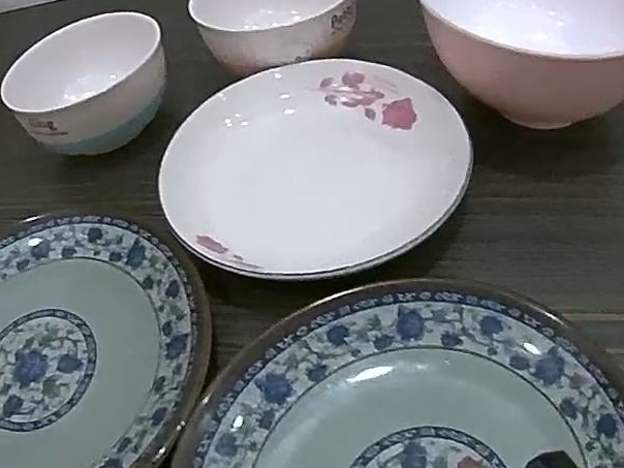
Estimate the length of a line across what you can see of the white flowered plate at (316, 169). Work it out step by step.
Actual span ~ 17.4 cm
Edge pixels: (159, 198), (471, 142)
Span in pixels = sqrt((471 - 159)**2 + (198 - 142)**2) = 317 px
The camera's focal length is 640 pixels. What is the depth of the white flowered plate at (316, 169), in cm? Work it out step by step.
Depth = focal length * actual span / span in pixels = 640 * 17.4 / 317 = 35.1 cm
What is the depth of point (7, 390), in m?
0.318
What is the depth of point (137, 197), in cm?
39.4
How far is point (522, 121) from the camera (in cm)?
35.5
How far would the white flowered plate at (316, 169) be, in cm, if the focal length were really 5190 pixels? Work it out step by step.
Depth = focal length * actual span / span in pixels = 5190 * 17.4 / 317 = 284.9 cm
